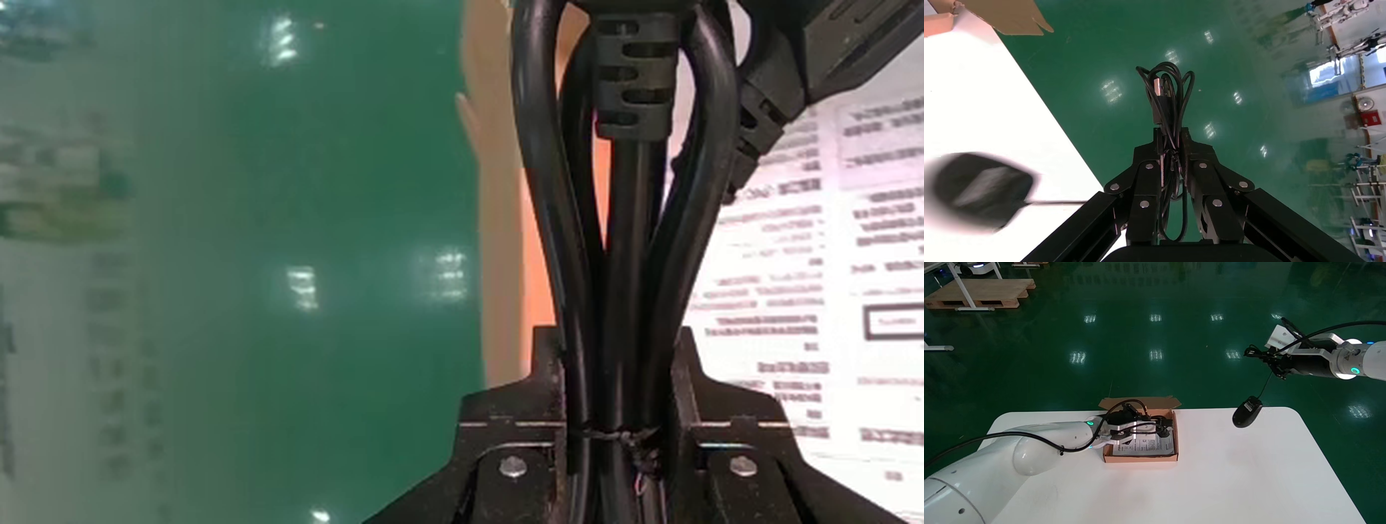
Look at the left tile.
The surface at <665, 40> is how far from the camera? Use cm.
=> 12.2 centimetres
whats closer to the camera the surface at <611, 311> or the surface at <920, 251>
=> the surface at <611, 311>
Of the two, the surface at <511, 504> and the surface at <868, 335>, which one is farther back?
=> the surface at <868, 335>
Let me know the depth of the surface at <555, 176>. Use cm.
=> 13.4 centimetres
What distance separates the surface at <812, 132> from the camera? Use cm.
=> 23.5 centimetres
